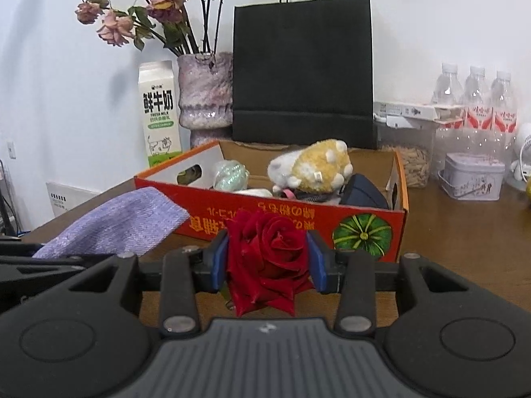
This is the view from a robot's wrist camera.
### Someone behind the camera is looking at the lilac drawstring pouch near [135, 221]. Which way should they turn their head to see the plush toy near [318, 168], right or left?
Right

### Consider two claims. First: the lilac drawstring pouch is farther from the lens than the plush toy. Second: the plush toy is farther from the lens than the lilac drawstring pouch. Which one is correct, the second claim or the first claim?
The second claim

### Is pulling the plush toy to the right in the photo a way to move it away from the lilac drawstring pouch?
Yes

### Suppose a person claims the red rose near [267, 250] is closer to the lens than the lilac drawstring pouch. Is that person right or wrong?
Right

